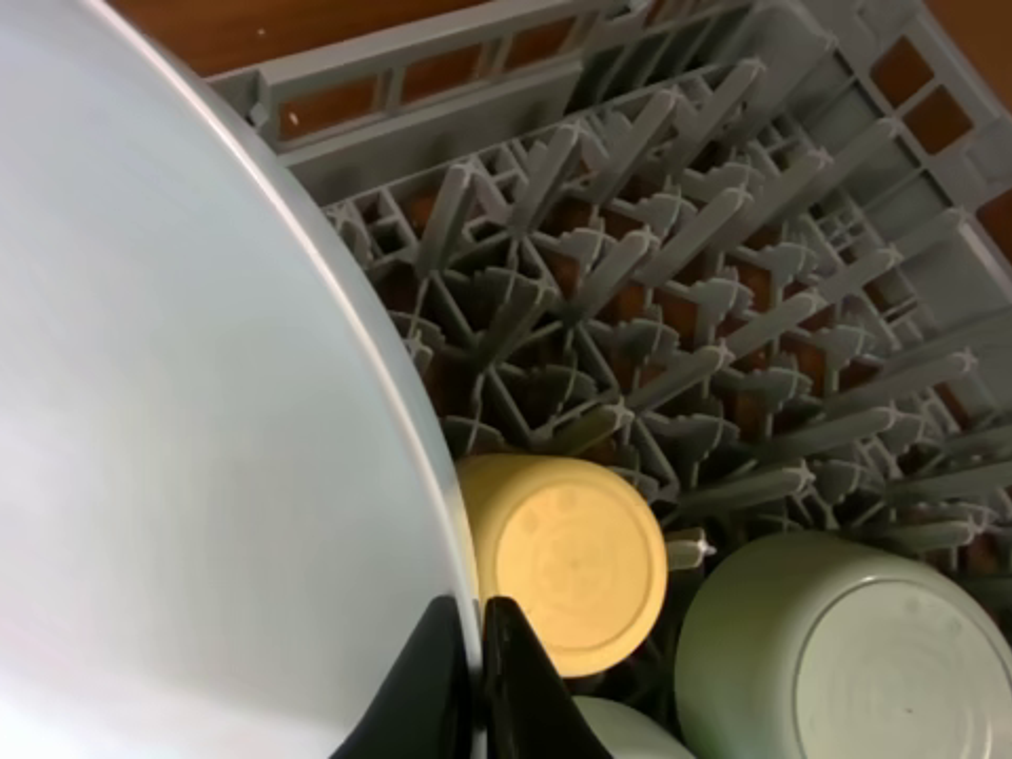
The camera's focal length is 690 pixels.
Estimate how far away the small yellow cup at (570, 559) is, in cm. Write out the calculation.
True span ≈ 5.7 cm
Edges: (552, 458), (591, 674)
Apparent span = √((591 − 552)² + (674 − 458)²) = 219 px
Distance from the camera = focal length × true span ÷ apparent span = 690 × 5.7 ÷ 219 = 18.0 cm
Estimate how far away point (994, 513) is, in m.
0.356
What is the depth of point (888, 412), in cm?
33.6
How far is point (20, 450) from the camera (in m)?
0.136
